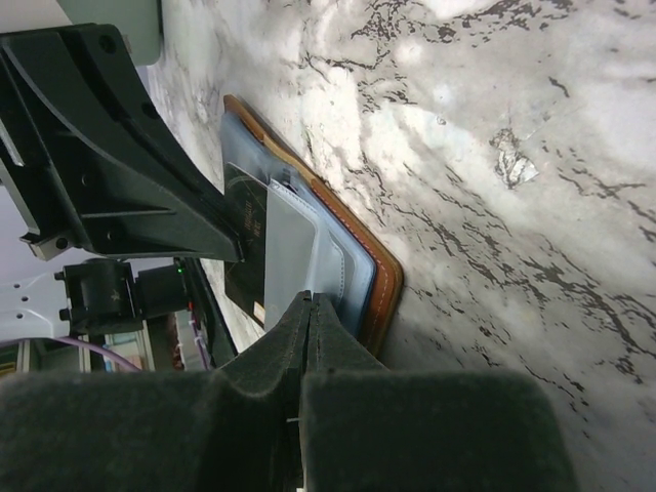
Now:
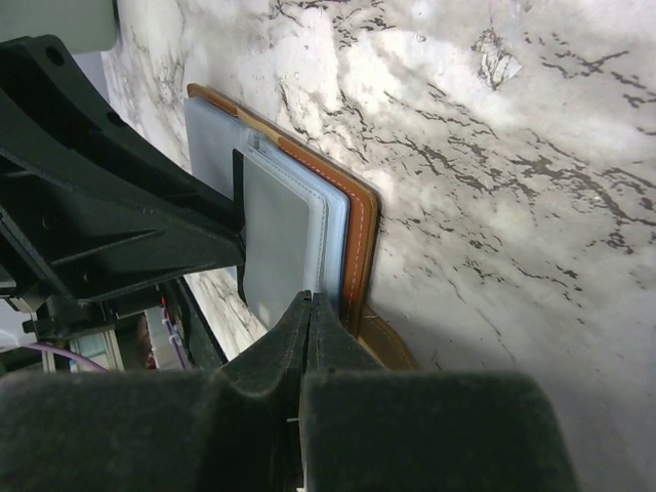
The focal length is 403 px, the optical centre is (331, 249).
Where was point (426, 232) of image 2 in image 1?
[438, 307]
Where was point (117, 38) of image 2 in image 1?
[161, 52]
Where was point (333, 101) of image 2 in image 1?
[355, 160]
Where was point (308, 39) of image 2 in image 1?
[333, 95]
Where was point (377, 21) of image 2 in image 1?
[400, 94]
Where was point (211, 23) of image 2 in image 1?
[245, 59]
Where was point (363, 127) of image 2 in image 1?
[382, 192]
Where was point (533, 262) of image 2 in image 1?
[540, 365]
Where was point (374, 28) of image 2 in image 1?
[397, 100]
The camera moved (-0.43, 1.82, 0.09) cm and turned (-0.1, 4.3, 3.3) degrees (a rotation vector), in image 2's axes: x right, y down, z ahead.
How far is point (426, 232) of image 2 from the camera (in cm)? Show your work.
In image 1: (438, 307)
Lens distortion: small
Without the rotation = (438, 307) rotated by (0.1, -4.3, -3.3) degrees = (409, 300)
Parallax in y = 300 - 232 = 68 px
Pixels from centre = 300 - 249 = 51 px
Depth = (focal length * move down - pixels from centre * move ahead) / parallax = (403 * 1.82 - 51 * 0.09) / 68 = (733.46 - 4.59) / 68 = 728.87 / 68 = 10.7 cm
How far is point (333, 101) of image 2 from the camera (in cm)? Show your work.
In image 1: (355, 160)
Lens distortion: small
Without the rotation = (355, 160) rotated by (0.1, -4.3, -3.3) degrees = (320, 159)
Parallax in y = 159 - 101 = 58 px
Pixels from centre = 159 - 249 = -90 px
Depth = (focal length * move down - pixels from centre * move ahead) / parallax = (403 * 1.82 - (-90) * 0.09) / 58 = (733.46 - (-8.1)) / 58 = 741.56 / 58 = 12.8 cm
